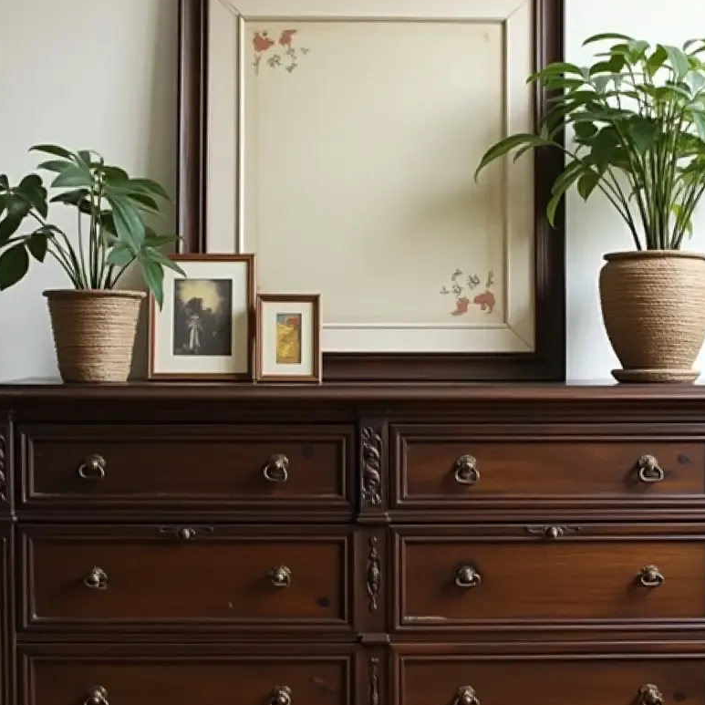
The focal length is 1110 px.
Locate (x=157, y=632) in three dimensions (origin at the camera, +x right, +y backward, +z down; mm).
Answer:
(-396, -2238, 567)

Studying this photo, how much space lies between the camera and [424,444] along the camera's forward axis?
7.33ft

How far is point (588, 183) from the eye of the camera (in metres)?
2.45

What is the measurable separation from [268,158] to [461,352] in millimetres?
658

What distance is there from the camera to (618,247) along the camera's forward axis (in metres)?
2.70

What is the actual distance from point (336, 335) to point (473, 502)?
62cm

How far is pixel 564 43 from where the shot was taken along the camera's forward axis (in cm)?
268

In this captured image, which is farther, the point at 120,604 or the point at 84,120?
the point at 84,120

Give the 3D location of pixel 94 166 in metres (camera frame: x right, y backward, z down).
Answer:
(-0.54, -2.35, -0.39)

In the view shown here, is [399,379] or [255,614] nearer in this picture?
[255,614]

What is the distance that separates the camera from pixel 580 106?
2517mm

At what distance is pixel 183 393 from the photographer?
2185 mm

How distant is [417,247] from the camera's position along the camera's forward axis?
268cm

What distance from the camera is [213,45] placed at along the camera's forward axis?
2.69 metres

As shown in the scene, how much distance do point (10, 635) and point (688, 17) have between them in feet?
6.89

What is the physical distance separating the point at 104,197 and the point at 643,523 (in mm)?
1291

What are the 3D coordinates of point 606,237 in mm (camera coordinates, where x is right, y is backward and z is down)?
(620, -2701, -280)

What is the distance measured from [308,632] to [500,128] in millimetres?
1275

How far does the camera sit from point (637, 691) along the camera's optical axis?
7.32ft

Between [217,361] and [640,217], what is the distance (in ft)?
3.43
